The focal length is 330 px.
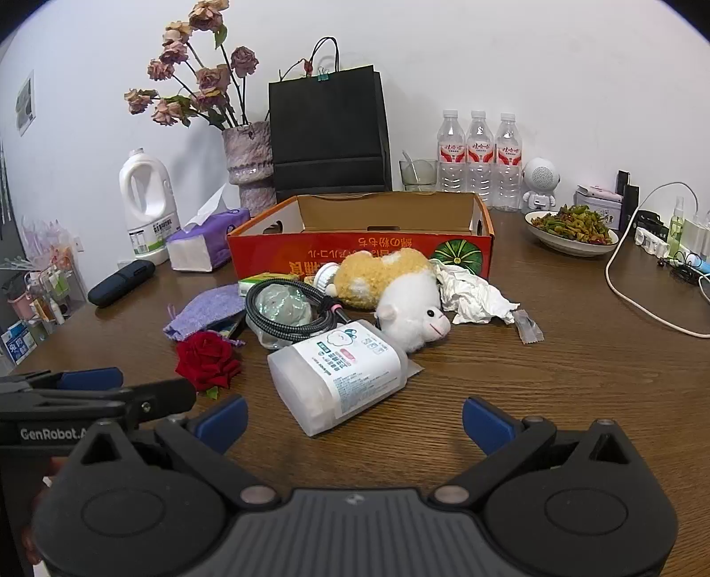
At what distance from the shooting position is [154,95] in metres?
0.58

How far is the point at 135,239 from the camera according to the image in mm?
541

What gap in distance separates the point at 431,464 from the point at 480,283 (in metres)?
0.20

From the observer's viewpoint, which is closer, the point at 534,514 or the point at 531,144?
the point at 534,514

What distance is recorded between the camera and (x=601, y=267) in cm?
40.6

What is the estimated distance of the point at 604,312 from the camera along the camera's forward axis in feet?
1.02

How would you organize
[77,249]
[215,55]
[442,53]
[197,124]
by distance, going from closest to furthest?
[442,53] < [215,55] < [197,124] < [77,249]

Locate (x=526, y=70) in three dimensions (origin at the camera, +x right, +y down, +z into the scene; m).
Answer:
(0.379, -0.557, 0.502)

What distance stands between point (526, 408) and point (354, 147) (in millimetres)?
606

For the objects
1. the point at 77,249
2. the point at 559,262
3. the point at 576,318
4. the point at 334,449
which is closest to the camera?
the point at 334,449

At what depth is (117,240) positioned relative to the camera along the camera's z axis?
1.16 meters

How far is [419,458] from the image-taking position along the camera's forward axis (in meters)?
0.20

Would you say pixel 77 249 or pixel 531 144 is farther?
pixel 77 249

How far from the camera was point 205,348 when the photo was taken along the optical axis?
0.27 metres

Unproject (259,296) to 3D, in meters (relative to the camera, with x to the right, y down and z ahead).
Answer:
(-0.091, -0.022, 0.301)

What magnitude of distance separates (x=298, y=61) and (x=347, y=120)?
0.708ft

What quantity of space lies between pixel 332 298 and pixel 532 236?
0.41 m

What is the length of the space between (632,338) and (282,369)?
13.82 inches

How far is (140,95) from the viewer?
55.2 centimetres

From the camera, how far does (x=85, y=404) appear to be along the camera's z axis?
0.10m

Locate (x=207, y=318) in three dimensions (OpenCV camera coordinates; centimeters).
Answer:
(-15.1, -0.3, 31.2)

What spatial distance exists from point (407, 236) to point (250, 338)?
0.20 meters

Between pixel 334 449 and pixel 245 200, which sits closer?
pixel 334 449
